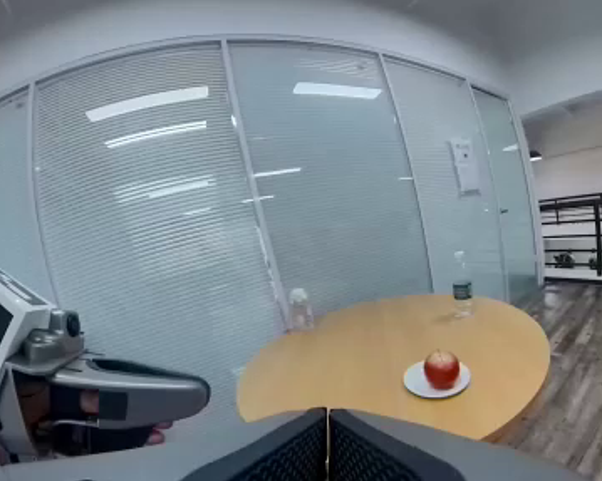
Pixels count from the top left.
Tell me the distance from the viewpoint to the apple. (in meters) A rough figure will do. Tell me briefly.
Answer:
It's roughly 0.42 m from the lens.
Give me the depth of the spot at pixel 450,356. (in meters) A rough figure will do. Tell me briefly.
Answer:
Close to 0.44 m.
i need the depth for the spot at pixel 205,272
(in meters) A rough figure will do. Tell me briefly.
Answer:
Approximately 1.19 m.
